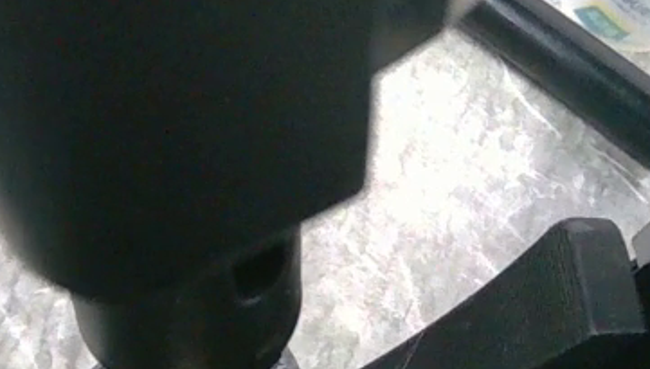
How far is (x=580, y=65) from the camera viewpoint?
43.1 cm

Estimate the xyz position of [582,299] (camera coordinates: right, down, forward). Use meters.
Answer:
(0.042, 0.019, 0.133)

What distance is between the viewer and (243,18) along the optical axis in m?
0.047

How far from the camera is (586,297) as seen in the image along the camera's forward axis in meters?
0.133

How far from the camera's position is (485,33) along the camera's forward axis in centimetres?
45.1

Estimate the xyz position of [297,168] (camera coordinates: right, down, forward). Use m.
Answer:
(-0.002, -0.001, 0.057)

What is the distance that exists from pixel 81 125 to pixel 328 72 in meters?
0.017

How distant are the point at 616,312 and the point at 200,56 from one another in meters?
0.106

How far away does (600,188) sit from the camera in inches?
16.66

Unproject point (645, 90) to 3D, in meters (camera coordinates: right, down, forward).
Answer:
(0.164, -0.048, 0.423)

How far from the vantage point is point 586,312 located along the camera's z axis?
0.433 feet

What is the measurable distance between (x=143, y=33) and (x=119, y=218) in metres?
0.014

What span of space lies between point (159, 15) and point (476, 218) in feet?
1.196

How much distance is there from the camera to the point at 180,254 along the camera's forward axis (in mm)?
56

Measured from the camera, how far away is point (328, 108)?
0.180 ft

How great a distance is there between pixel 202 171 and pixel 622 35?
0.472 metres

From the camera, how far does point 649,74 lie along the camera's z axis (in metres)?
0.476
